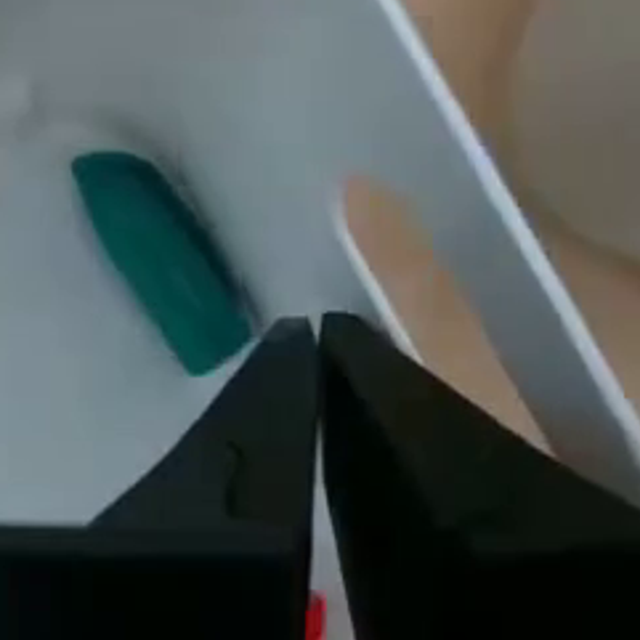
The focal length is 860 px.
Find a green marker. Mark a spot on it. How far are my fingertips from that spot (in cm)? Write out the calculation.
Where the fingertips would meet: pixel (307, 350), depth ~ 10.9 cm
Green marker: pixel (160, 261), depth ~ 14.0 cm
Ahead = object depth - fingertip depth = 14.0 - 10.9 = 3.1 cm
Right of the fingertips ~ -2.1 cm
Down from the fingertips ~ -0.9 cm
Total distance = sqrt(ahead**2 + right**2 + down**2) = sqrt(3.1**2 + (-2.1)**2 + (-0.9)**2) = 3.9 cm
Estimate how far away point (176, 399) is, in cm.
14.7
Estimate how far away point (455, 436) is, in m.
0.072
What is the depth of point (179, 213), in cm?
14.4
